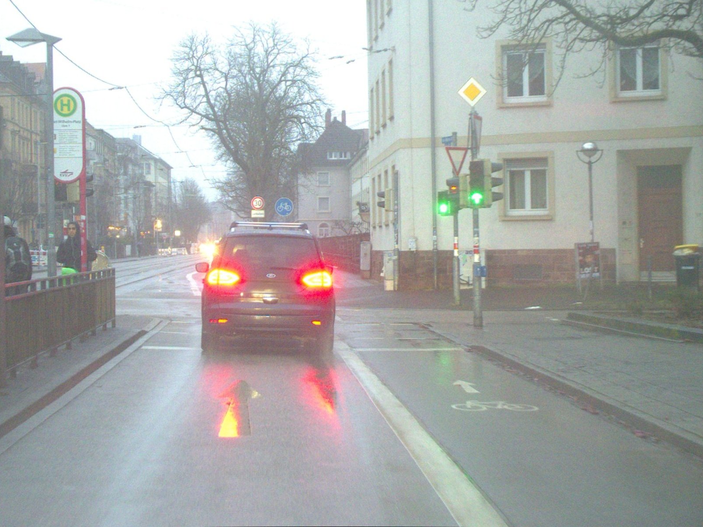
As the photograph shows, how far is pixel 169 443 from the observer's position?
446 inches

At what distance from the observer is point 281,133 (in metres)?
70.8

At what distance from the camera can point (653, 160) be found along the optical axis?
39315 mm

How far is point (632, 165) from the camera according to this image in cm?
3913

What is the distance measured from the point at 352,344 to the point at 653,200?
2145 centimetres

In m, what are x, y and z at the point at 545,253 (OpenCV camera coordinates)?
(5.13, -0.27, 39.97)

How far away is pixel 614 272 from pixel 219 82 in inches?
1348

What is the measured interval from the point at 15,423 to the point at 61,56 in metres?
7.93

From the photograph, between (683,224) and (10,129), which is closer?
(10,129)

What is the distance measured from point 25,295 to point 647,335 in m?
10.5

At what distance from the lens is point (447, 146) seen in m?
40.7

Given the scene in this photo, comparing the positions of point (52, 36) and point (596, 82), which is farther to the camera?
point (596, 82)

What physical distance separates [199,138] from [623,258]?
3236cm

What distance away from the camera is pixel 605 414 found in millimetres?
13422

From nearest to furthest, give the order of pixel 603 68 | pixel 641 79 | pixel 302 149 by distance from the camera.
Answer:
pixel 603 68, pixel 641 79, pixel 302 149

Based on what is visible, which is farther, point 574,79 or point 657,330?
point 574,79

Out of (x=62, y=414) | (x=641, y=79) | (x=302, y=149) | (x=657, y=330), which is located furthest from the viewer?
(x=302, y=149)

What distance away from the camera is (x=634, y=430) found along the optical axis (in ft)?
40.7

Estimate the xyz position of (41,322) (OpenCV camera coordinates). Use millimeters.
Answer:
(-3315, 626, 16056)

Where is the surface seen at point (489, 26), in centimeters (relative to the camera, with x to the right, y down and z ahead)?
(368, -631, 4038)

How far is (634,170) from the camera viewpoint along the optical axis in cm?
3913

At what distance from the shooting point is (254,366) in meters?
18.2

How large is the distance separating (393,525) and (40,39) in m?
12.3
